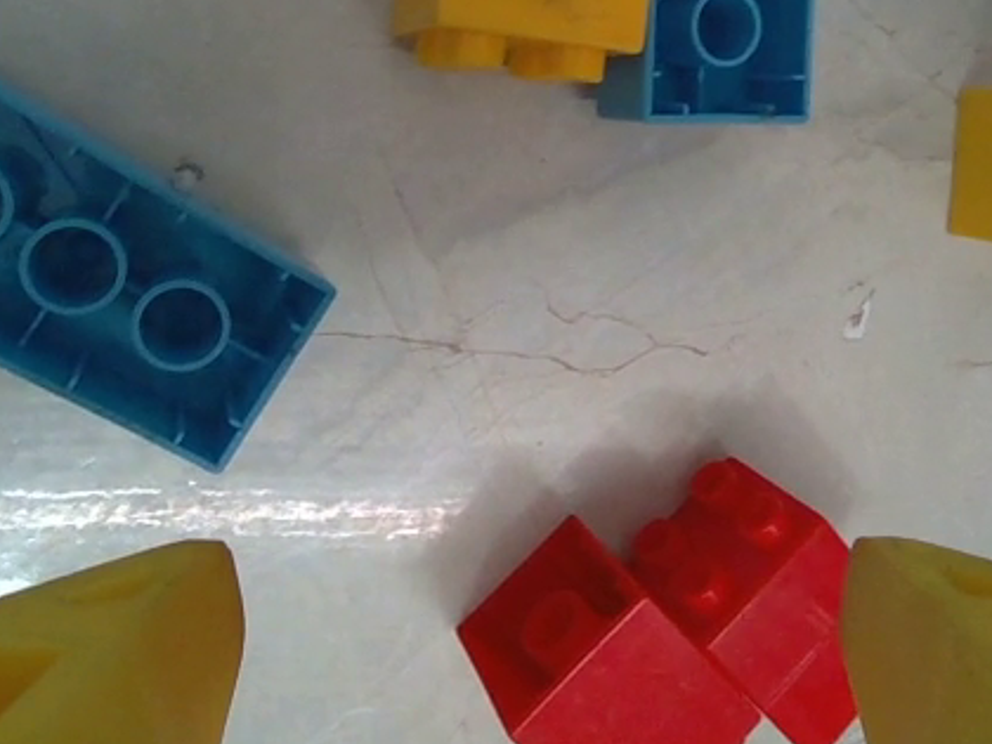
In this image, the long blue brick at (64, 246) sits on the gripper's left.
For pointing at the long blue brick at (64, 246), the required shift in the wrist image is up.
Judging by eye, the long blue brick at (64, 246) is 13.0 centimetres from the camera.
